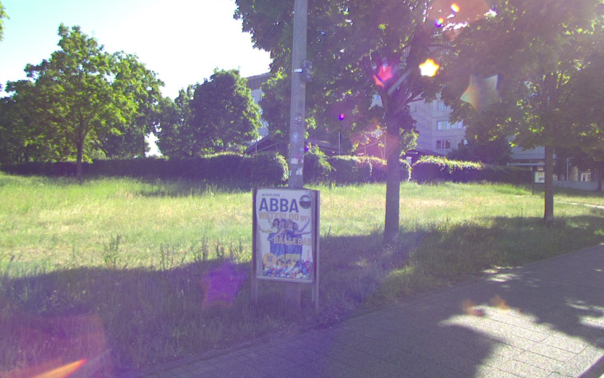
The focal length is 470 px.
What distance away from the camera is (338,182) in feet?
99.9

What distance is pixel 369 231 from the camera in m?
12.3

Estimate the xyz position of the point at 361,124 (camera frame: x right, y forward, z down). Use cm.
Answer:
(118, 958, -125)

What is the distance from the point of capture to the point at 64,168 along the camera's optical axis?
51.2 m

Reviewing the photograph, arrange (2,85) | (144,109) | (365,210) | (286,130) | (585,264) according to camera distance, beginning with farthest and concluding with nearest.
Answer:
(144,109) → (286,130) → (2,85) → (365,210) → (585,264)

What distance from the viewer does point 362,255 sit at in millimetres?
7958

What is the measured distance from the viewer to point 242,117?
115 ft

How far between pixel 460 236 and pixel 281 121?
70.6 ft

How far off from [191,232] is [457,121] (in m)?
9.76

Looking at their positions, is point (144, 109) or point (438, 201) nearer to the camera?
point (438, 201)

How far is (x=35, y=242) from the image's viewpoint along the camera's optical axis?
874 centimetres

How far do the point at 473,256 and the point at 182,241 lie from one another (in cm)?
515

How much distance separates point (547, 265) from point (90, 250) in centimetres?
769

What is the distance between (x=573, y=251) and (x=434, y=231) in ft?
10.7

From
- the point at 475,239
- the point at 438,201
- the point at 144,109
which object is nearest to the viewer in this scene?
the point at 475,239

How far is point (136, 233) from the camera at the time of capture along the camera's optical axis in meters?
9.71

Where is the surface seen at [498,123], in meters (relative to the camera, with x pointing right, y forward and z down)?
(6.03, 15.10, -1.96)

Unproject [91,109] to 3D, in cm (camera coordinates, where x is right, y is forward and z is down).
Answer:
(-1238, 2677, -447)

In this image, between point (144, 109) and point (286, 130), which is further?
point (144, 109)

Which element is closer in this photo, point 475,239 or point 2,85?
point 475,239

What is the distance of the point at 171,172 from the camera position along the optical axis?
34672mm

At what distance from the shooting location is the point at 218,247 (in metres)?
6.86

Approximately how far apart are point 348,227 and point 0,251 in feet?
26.3
